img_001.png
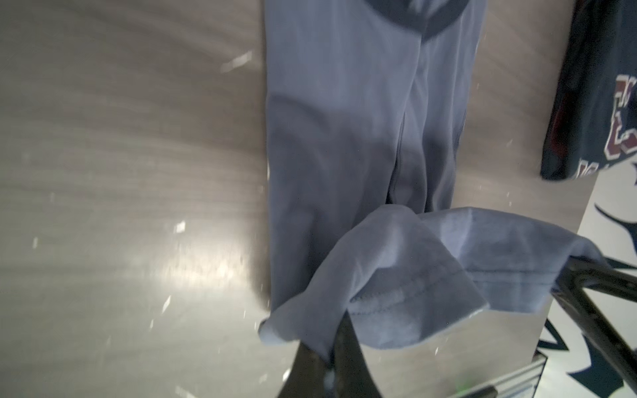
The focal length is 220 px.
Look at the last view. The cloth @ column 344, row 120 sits 7.4 inches from the camera.
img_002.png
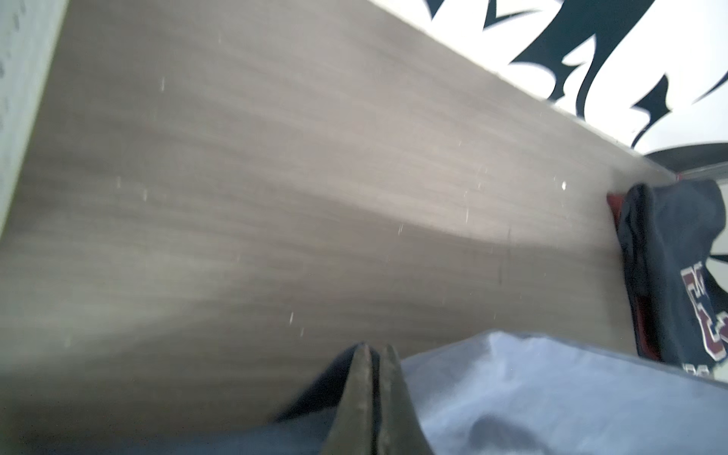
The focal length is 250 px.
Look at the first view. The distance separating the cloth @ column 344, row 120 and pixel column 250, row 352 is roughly 8.3 inches.
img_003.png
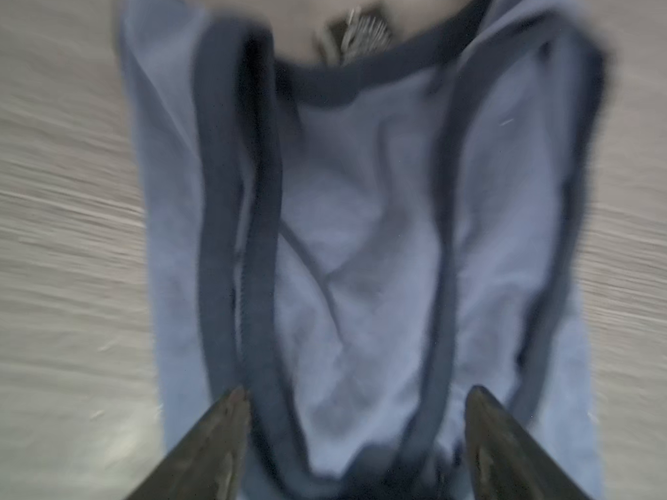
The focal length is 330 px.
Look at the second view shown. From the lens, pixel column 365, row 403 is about 2.7 inches away.
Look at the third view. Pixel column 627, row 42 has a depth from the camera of 7.0 inches.
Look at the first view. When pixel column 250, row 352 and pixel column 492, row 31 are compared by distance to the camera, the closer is pixel column 250, row 352.
